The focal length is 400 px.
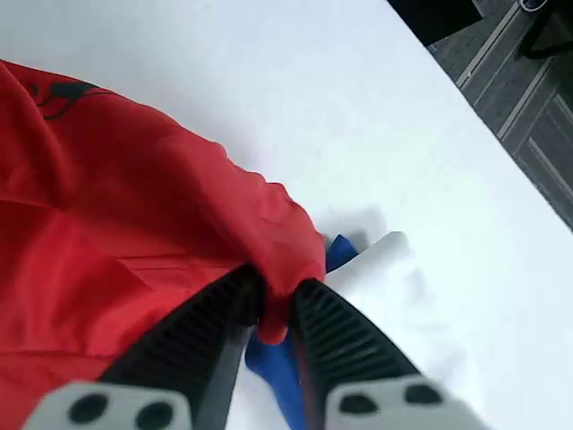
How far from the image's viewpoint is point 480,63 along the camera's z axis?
1.340 meters

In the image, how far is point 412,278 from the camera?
0.971 ft

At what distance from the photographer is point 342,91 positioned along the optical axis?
33.7 centimetres

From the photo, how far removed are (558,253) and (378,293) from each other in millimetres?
262

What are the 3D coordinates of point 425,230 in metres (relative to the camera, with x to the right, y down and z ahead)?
(0.117, 0.014, 0.362)

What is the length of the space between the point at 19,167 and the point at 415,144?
0.296 meters

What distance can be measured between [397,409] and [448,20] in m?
1.037

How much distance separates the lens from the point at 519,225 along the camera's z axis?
405 millimetres

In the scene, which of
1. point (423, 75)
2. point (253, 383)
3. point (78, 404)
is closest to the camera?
point (78, 404)

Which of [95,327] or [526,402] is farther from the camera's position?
[526,402]

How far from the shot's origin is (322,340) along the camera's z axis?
9.8 centimetres

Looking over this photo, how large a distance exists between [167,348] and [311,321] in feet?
0.119

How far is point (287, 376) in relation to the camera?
277 mm

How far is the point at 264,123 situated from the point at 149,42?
0.097m

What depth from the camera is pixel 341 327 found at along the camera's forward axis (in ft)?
0.336

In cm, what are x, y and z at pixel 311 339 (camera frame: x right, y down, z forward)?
(0.4, 3.1, 9.9)

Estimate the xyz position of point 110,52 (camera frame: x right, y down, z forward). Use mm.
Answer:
(-124, -110, 273)

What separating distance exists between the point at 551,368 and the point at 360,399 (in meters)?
0.441

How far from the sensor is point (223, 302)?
0.369ft

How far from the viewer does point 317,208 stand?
0.324m

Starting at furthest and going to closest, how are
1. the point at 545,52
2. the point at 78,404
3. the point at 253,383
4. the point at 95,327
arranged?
the point at 545,52
the point at 253,383
the point at 95,327
the point at 78,404

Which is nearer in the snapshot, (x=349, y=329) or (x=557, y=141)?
(x=349, y=329)

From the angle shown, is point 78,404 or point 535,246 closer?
point 78,404
